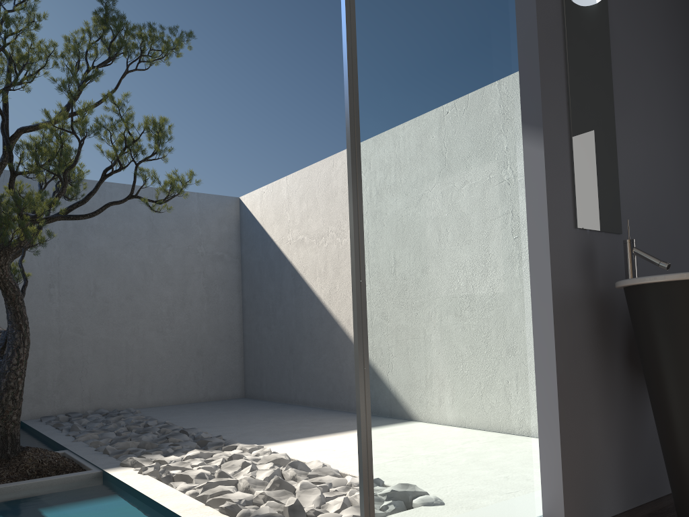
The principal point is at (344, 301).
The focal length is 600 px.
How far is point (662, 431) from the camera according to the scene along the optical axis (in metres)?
2.24

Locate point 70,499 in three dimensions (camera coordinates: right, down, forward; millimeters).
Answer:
(-1521, 1098, 3310)

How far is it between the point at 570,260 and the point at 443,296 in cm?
66

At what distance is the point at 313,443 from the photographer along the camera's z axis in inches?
176

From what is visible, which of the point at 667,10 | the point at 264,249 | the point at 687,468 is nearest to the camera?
the point at 687,468

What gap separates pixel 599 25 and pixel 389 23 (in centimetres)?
120

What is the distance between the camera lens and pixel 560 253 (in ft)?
7.90

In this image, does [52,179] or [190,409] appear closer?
[52,179]

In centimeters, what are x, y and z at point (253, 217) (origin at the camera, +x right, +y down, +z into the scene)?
(-121, -111, 791)

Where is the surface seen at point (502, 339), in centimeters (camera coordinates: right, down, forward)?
(62, 15, 234)

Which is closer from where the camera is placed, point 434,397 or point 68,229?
point 434,397

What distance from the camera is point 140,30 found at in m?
3.82

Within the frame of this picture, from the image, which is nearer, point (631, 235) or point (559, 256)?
point (559, 256)

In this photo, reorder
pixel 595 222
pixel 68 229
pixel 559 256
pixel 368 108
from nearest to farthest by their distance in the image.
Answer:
1. pixel 368 108
2. pixel 559 256
3. pixel 595 222
4. pixel 68 229

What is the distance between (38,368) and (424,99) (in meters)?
5.97

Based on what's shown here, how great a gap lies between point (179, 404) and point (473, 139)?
610 centimetres

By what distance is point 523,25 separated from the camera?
8.09 ft

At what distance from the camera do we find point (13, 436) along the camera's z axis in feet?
12.5

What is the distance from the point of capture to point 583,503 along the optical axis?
2389mm

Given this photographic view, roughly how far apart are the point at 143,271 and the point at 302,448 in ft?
13.3

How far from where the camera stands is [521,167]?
2480 mm

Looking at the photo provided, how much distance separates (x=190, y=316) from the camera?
7704mm

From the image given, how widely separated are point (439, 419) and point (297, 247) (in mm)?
5122
